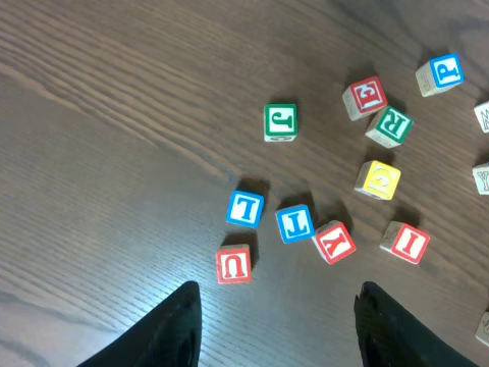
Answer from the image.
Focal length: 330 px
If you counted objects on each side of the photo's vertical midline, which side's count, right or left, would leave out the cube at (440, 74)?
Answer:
Left
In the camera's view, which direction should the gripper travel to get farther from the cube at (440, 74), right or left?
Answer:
Left
